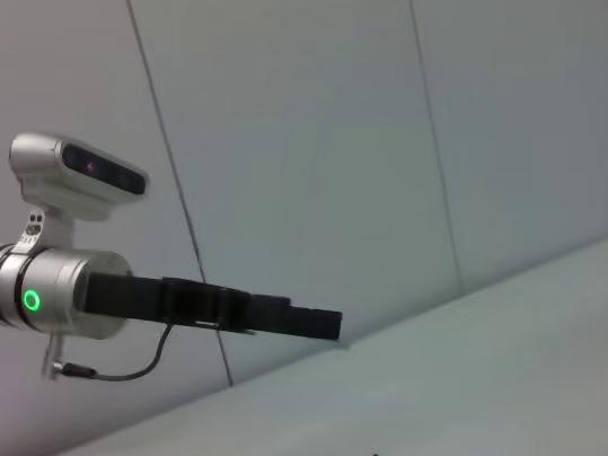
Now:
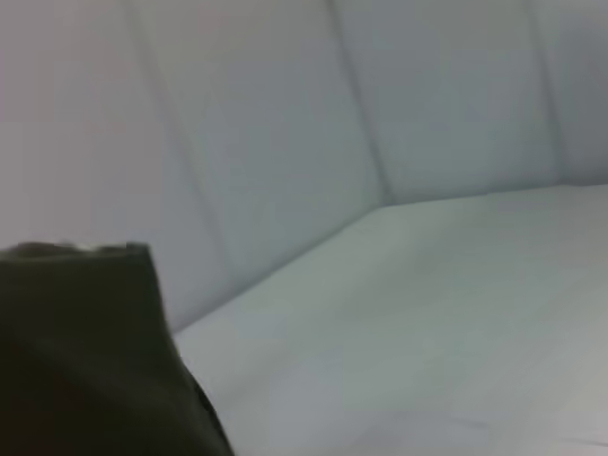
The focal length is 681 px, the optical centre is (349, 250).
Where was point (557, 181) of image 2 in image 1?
out of view
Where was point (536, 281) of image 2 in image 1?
out of view
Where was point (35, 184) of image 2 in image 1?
[292, 151]
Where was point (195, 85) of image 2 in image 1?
[460, 71]
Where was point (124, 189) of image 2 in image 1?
[371, 168]
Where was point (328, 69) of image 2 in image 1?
[603, 69]
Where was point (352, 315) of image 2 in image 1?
[598, 348]
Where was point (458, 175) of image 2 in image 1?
out of view
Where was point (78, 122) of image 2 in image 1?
[341, 95]
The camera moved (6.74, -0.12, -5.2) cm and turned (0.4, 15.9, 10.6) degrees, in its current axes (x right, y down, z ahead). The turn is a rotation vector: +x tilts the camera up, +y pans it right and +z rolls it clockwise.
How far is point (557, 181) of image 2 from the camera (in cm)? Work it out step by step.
In image 1: out of view, so can't triangulate
Depth ≈ 105.3 cm
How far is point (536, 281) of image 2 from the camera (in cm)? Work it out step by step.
In image 1: out of view, so can't triangulate
Depth ≈ 75.0 cm
